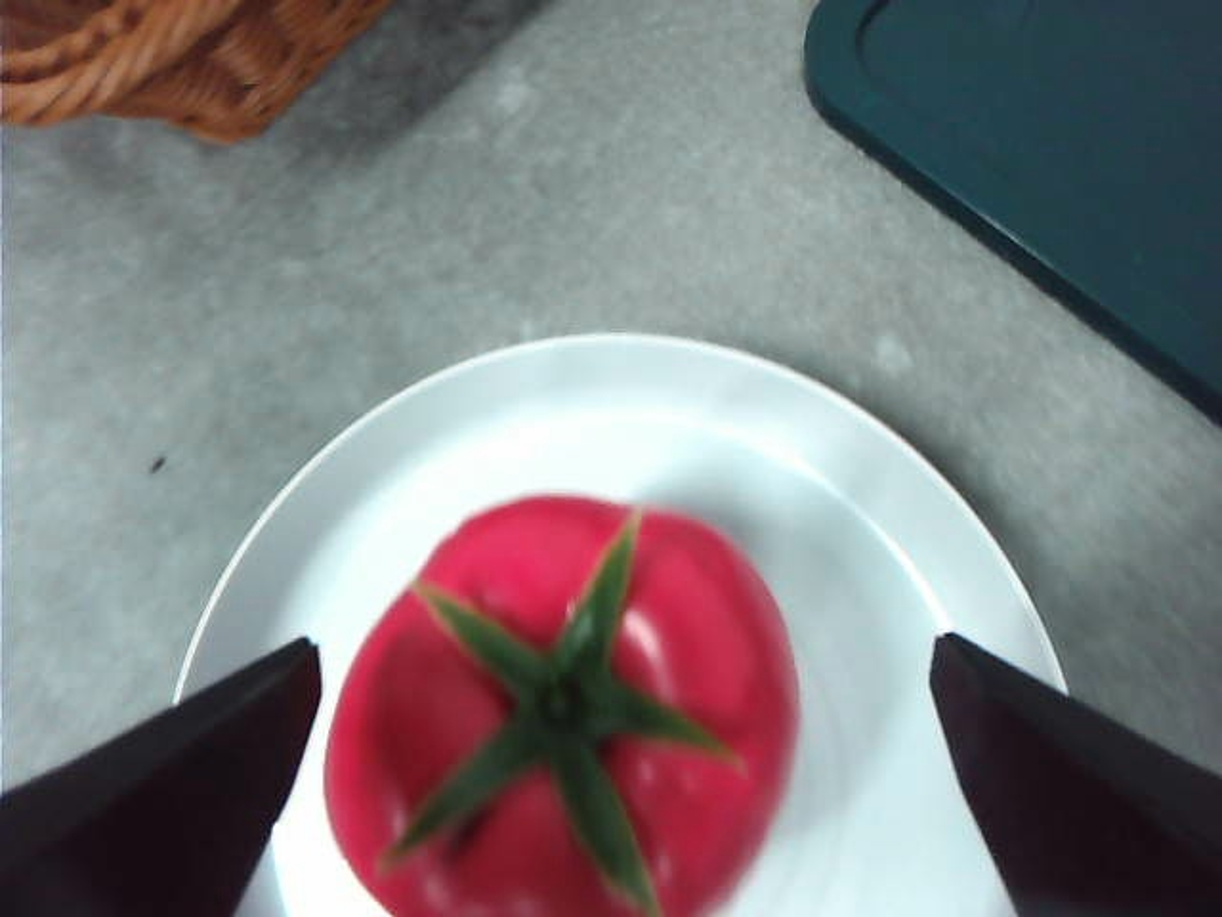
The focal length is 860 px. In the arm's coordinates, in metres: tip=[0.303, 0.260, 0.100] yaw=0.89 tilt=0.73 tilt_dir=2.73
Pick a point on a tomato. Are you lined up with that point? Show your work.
Tomato: at (566, 719)
Where the gripper would land, going straight down: (647, 669)
Offset right in the image: about -0.011 m
Offset up in the image: about -0.007 m
Image right, in the arm's axes = (cos(yaw), sin(yaw)) = (cos(0.89), sin(0.89)) = (0.629, 0.777)
Image up, in the arm's axes = (-sin(yaw), cos(yaw)) = (-0.777, 0.629)
Move = offset right * image right + offset up * image up = -0.011 * (0.629, 0.777) + (-0.007) * (-0.777, 0.629) = (-0.001, -0.013) m
New position = tip + move = (0.303, 0.260) + (-0.001, -0.013) = (0.302, 0.247) m
Length of the move = sqrt((-0.001)^2 + (-0.013)^2) = 0.013 m
Lined up (within 0.02 m)? 0.013 < 0.02, so yes
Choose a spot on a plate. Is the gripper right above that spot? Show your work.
Plate: at (823, 495)
Where the gripper would land, going straight down: (647, 669)
Offset right in the image: about 0.030 m
Offset up in the image: about 0.041 m
Image right, in the arm's axes = (cos(yaw), sin(yaw)) = (cos(0.89), sin(0.89)) = (0.629, 0.777)
Image up, in the arm's axes = (-sin(yaw), cos(yaw)) = (-0.777, 0.629)
Move = offset right * image right + offset up * image up = 0.030 * (0.629, 0.777) + 0.041 * (-0.777, 0.629) = (-0.013, 0.049) m
New position = tip + move = (0.303, 0.260) + (-0.013, 0.049) = (0.290, 0.309) m
Length of the move = sqrt((-0.013)^2 + 0.049^2) = 0.051 m
Lined up (within 0.02 m)? 0.051 >= 0.02, so no
